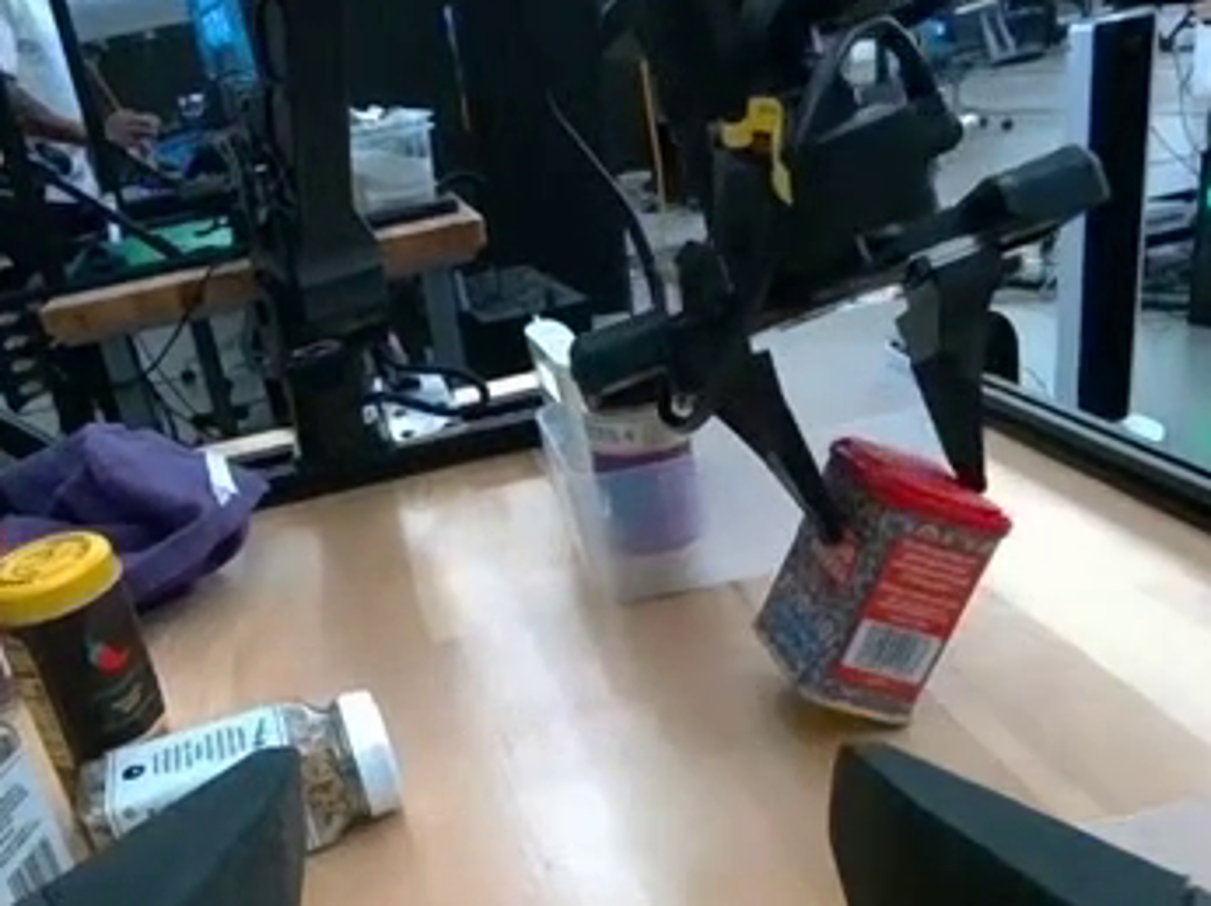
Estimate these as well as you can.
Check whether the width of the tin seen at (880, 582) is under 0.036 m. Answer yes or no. no
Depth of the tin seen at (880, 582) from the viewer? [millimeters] 395 mm
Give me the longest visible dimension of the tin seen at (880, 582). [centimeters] 9.5 cm
